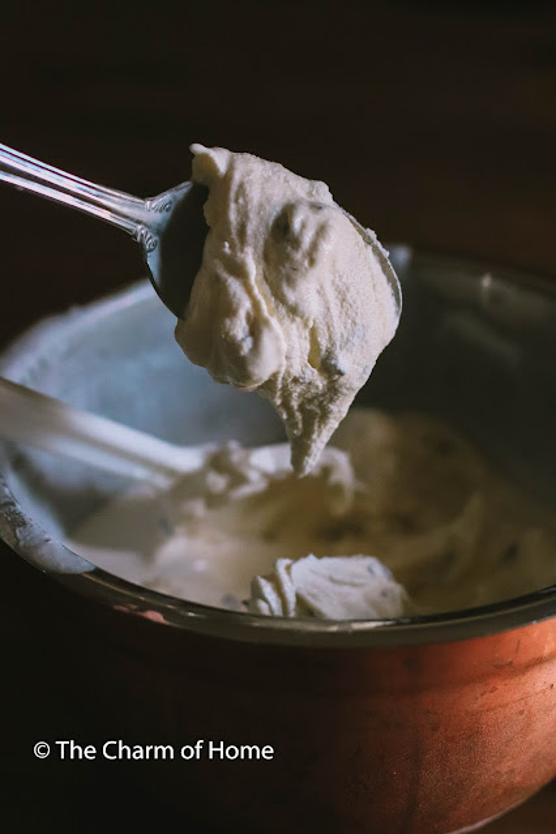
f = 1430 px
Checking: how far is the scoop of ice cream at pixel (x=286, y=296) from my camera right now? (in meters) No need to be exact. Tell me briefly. From the lens, the scoop of ice cream at pixel (x=286, y=296) is about 0.36 meters away.
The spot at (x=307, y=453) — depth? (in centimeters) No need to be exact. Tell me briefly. Seen from the camera, the spot at (x=307, y=453) lies at a depth of 40 centimeters.
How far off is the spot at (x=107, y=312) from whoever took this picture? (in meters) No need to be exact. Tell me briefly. The distance from the camera to the spot at (x=107, y=312) is 0.46 meters.
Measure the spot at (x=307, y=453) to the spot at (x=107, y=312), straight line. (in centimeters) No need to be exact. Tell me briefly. The distance of the spot at (x=307, y=453) from the spot at (x=107, y=312) is about 10 centimeters.
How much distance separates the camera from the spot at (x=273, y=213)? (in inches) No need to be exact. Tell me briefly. From the viewpoint of this photo, the spot at (x=273, y=213) is 14 inches away.
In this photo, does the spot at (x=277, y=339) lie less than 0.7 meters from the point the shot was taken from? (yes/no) yes
